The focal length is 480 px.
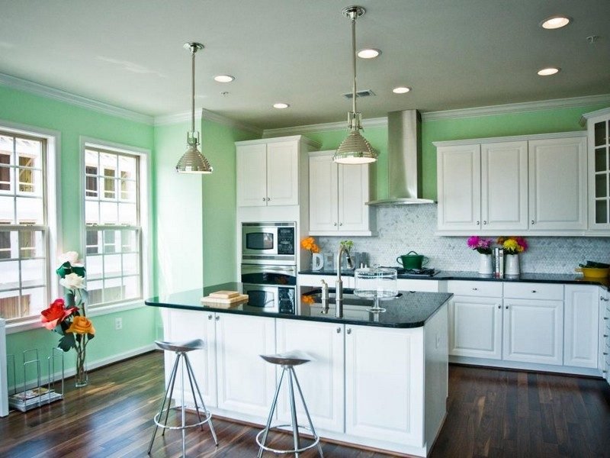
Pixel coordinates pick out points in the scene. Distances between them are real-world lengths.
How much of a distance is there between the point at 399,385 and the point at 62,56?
3.24 meters

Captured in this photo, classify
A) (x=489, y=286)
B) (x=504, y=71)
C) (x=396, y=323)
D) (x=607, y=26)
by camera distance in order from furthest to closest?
1. (x=489, y=286)
2. (x=504, y=71)
3. (x=607, y=26)
4. (x=396, y=323)

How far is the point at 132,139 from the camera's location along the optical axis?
5.16 meters

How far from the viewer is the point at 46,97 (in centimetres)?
423

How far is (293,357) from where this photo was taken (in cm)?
264

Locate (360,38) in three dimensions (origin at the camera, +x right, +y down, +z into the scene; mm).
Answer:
(369, -1270, 3186)

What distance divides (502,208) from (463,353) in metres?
1.49

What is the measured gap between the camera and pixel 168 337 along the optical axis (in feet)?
11.3

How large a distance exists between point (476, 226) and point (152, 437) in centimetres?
356

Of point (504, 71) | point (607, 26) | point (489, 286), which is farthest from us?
point (489, 286)

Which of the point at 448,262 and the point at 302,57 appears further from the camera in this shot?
the point at 448,262

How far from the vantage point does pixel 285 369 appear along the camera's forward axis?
9.35 ft

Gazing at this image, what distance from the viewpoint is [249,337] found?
315 cm

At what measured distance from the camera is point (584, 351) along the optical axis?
4.28 m

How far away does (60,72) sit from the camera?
3.83 meters

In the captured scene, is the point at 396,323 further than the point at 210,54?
No

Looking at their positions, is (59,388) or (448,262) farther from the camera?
(448,262)

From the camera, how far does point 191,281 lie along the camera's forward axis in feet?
17.0

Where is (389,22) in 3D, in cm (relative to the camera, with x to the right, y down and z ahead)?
(52, -127, 293)

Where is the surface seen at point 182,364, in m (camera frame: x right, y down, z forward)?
(-0.87, 0.96, 3.38)

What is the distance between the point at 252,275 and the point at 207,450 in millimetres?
2771

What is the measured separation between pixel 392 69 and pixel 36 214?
10.9 feet

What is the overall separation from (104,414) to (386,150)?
393cm
